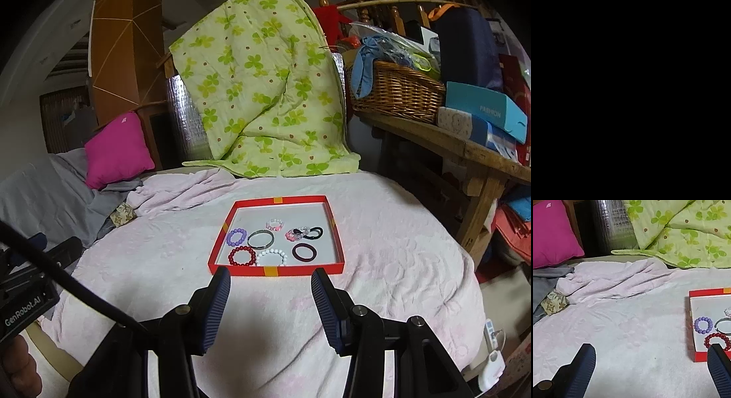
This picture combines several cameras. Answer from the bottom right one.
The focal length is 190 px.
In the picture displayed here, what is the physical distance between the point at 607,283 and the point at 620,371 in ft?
1.34

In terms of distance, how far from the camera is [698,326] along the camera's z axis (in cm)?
47.8

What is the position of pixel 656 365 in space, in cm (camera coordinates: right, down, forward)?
(5.4, 15.0, 41.3)

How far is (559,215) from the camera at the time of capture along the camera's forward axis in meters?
0.86

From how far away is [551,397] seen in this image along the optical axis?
0.07 m

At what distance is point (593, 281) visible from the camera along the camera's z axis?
0.77m

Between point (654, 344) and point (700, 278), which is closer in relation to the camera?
point (654, 344)

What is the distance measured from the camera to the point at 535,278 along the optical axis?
30.83 inches

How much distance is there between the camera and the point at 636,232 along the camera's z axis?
3.357 feet

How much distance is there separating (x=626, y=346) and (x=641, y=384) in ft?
0.40

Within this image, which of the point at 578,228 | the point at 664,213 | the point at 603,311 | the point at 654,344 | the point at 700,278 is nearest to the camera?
the point at 654,344

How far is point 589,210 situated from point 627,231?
28.9 cm

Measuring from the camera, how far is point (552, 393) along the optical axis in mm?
72

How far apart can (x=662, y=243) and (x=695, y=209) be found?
274 millimetres

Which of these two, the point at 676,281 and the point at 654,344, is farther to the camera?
the point at 676,281

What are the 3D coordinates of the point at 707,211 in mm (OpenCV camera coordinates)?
(405, -485, 921)

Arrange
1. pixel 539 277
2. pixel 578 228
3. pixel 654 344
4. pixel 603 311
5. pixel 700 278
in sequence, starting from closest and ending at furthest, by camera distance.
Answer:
pixel 654 344, pixel 603 311, pixel 700 278, pixel 539 277, pixel 578 228

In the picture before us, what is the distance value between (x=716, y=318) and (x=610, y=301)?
0.38 metres

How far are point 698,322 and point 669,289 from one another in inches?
9.32

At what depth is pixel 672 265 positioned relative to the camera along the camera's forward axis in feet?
2.84

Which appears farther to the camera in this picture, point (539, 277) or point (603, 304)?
point (539, 277)

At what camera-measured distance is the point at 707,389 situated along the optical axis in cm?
32.8

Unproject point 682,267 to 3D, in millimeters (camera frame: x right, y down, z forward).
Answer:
(224, -140, 840)
